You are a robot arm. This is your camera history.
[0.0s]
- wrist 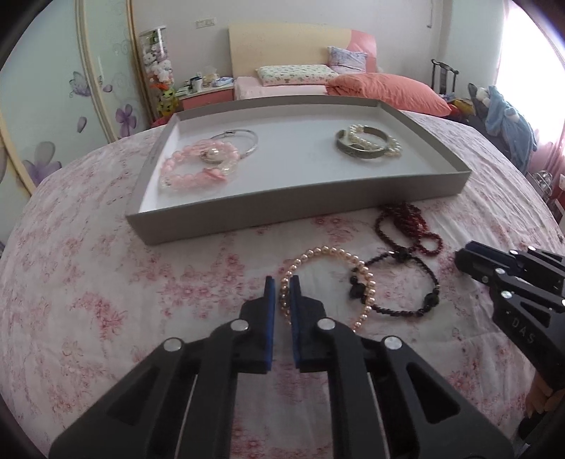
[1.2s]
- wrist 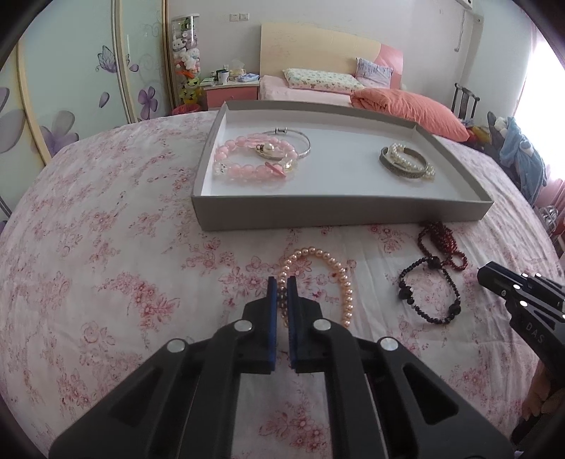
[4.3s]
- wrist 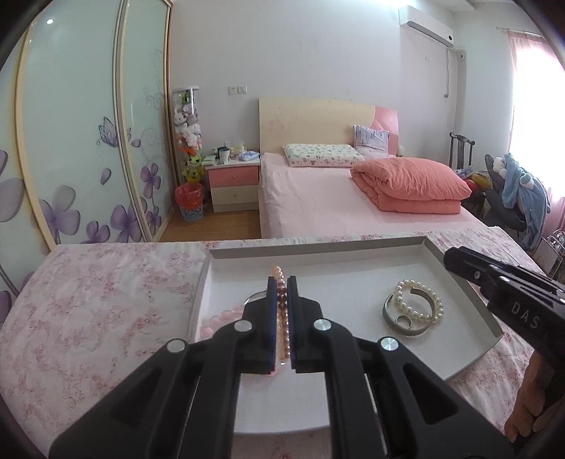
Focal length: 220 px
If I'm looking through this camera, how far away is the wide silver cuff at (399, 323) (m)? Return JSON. {"result_m": 0.199}
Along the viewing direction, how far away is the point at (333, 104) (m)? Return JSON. {"result_m": 1.807}
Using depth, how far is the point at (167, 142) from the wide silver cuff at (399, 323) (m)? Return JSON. {"result_m": 2.178}
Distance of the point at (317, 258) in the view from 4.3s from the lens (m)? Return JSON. {"result_m": 0.279}
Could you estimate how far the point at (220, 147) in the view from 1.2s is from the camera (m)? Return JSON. {"result_m": 0.210}
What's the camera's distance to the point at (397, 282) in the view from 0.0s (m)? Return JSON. {"result_m": 0.127}
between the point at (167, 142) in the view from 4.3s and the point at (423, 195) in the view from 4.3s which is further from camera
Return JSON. {"result": "point at (167, 142) in the view from 4.3s"}
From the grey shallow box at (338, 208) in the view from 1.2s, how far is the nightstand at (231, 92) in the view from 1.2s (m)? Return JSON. {"result_m": 1.824}
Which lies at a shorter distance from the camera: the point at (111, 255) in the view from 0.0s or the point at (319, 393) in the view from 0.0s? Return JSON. {"result": "point at (319, 393) in the view from 0.0s"}
